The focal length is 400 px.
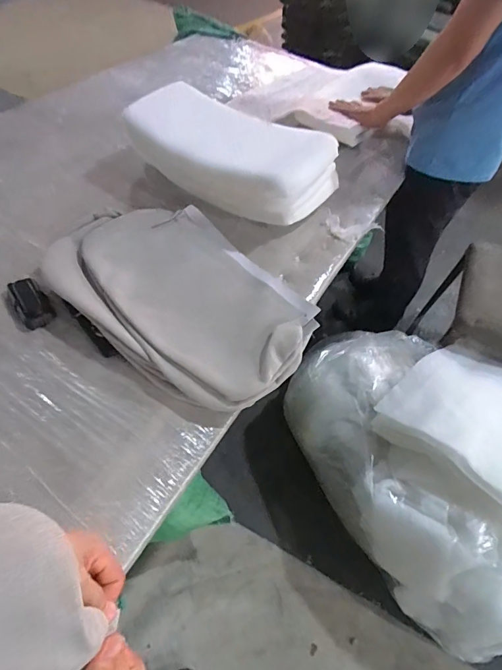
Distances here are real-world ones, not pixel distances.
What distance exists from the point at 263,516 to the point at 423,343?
29.29 inches

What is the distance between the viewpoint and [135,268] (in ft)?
2.363

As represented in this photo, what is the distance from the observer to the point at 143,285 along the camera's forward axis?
706mm

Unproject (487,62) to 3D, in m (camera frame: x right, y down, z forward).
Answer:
(0.482, -0.556, 0.807)

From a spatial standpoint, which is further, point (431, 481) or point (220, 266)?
point (431, 481)

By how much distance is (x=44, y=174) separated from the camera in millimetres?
986

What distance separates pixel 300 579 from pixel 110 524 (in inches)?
33.57

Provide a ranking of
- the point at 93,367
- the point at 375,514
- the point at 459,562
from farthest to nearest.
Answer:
the point at 375,514 > the point at 459,562 > the point at 93,367

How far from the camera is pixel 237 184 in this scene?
2.534 ft

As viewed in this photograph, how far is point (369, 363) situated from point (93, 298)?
77.1cm

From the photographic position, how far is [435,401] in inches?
39.84

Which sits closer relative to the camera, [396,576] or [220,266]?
[220,266]

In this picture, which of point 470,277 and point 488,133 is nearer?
point 488,133

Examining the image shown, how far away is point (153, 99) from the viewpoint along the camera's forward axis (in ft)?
2.889

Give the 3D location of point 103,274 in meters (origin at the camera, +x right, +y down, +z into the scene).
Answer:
(-0.260, -0.107, 0.699)

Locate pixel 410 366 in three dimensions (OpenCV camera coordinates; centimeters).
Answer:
(46.2, 9.2, 114.2)

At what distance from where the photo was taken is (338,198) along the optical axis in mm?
928

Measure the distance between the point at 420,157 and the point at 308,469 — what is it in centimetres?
99.3

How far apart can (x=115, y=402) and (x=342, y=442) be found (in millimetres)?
713

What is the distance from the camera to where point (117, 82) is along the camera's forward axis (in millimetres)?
1212

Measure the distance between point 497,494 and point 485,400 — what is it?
0.251 m

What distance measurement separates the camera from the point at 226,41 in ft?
4.939

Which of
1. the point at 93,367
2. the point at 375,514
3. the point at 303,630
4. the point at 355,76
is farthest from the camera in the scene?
the point at 355,76
